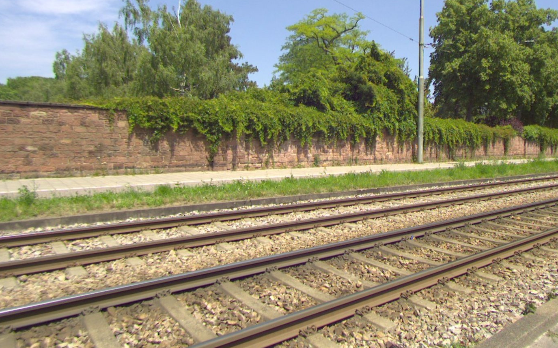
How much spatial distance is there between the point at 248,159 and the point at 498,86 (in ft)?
96.5

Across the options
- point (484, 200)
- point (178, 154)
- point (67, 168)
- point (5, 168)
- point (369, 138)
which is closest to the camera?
point (484, 200)

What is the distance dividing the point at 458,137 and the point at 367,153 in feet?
29.8

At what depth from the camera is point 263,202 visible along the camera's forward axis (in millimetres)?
9482

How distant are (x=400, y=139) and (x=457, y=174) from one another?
752 centimetres

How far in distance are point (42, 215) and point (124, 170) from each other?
6.37 m

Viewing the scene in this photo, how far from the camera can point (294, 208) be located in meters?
8.97

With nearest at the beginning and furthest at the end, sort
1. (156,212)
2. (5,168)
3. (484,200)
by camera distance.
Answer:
1. (156,212)
2. (484,200)
3. (5,168)

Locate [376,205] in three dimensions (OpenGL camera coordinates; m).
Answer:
(2.43, -0.76, -9.92)

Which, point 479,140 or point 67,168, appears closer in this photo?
point 67,168

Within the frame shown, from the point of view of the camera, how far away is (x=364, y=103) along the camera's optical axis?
20701mm

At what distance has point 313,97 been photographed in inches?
730

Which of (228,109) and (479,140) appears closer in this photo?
(228,109)

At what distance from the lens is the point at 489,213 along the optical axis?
26.3ft

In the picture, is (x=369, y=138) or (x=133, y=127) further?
(x=369, y=138)

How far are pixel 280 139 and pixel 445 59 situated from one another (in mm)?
27503

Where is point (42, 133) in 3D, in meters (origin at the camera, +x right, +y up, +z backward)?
(-6.73, 1.15, -12.16)

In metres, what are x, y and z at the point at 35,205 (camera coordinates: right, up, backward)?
(-4.19, -0.51, -7.47)

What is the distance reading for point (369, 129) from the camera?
20.0m

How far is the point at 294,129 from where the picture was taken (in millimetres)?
17238

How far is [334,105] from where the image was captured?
1920 centimetres

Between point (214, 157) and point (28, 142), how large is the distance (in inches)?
221

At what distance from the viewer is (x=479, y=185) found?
1355 cm
